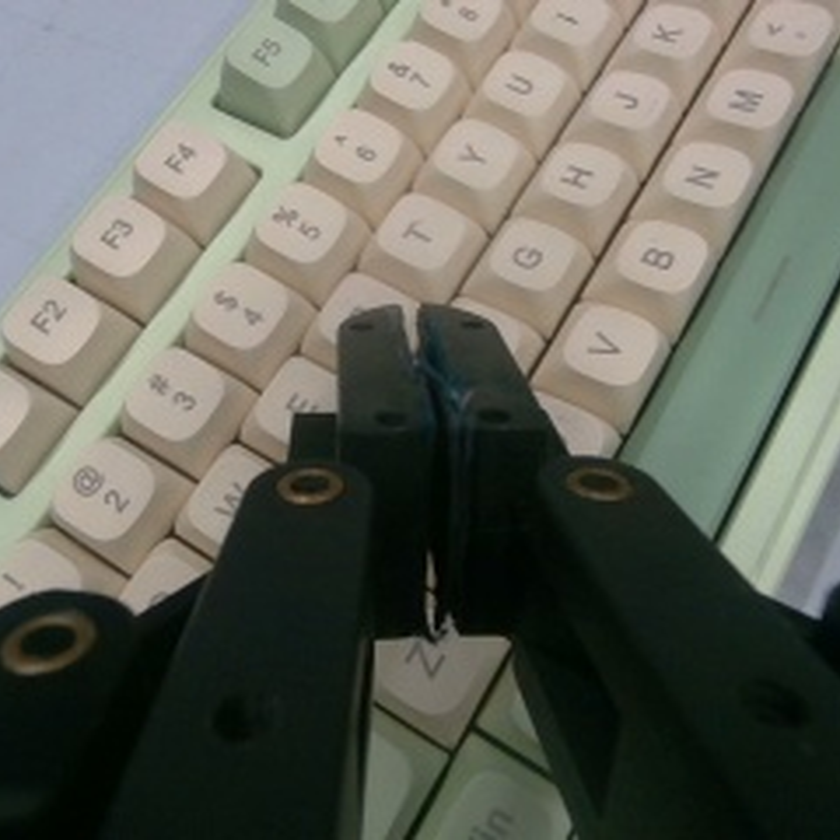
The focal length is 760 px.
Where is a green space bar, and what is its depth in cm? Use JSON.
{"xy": [698, 435], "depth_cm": 11.7}
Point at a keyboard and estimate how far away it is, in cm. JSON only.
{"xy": [652, 176], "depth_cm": 13.9}
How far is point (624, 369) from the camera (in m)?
0.120
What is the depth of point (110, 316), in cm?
13.3
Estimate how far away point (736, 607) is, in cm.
6.1
